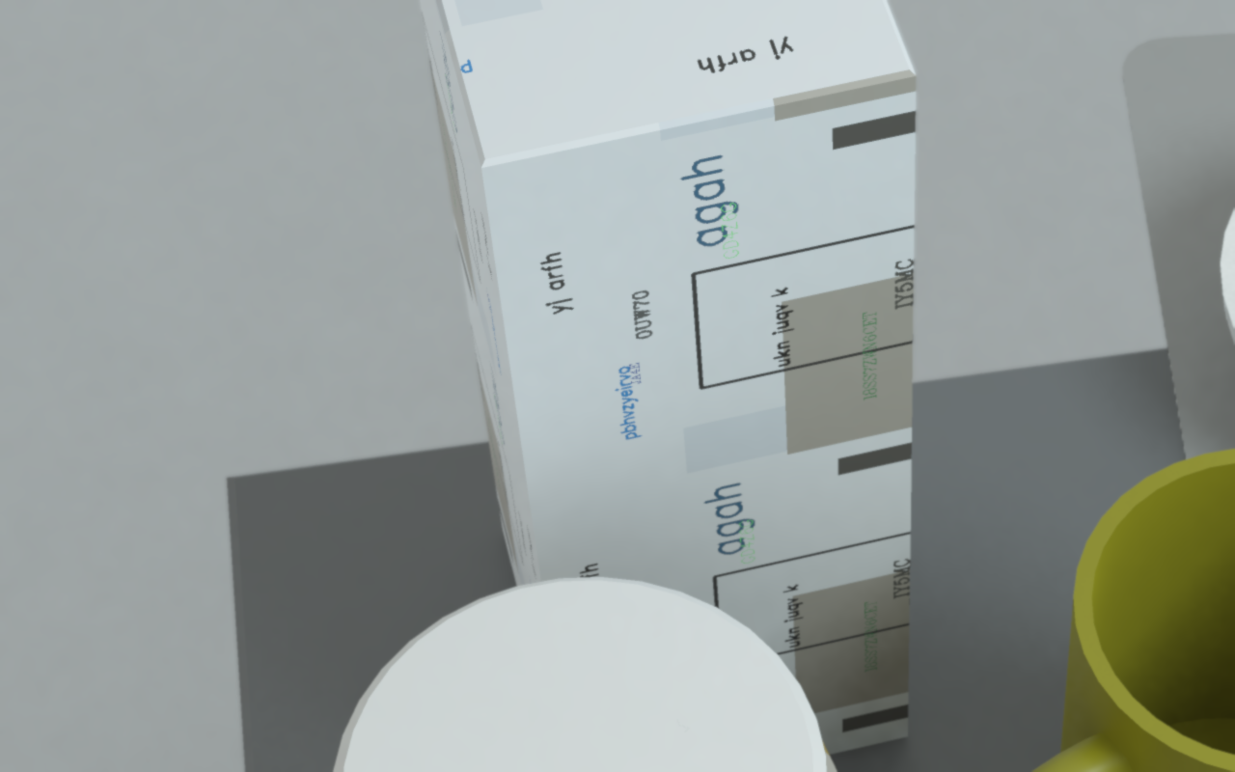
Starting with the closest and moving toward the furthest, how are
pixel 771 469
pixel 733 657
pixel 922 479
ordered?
pixel 733 657 → pixel 771 469 → pixel 922 479

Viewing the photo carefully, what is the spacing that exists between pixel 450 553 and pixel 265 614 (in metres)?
0.039

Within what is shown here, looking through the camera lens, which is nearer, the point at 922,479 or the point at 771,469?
the point at 771,469

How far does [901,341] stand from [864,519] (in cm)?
4.8

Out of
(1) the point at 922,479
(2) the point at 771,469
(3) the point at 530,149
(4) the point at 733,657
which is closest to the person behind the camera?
(3) the point at 530,149

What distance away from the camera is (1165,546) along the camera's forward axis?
568 millimetres

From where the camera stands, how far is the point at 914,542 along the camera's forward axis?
654 mm

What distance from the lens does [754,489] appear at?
1.810ft

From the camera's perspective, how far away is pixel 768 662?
0.512 metres

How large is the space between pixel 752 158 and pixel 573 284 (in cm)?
3.5

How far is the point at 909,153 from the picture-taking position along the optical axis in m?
0.494

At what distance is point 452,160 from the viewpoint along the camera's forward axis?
546 mm

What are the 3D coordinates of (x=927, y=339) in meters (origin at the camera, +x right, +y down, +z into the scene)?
(0.178, -0.027, 1.878)

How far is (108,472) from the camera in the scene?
185.7 centimetres

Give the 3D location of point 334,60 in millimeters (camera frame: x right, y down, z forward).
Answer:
(-177, -204, 2045)

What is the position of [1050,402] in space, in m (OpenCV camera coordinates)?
(0.089, 0.003, 0.673)

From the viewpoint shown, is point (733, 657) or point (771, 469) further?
point (771, 469)

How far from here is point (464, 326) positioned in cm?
190.6

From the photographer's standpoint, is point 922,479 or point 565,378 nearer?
point 565,378

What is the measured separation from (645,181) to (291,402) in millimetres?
1408

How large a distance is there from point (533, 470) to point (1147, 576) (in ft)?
0.378

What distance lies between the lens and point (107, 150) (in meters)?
2.010

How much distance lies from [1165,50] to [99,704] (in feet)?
3.716
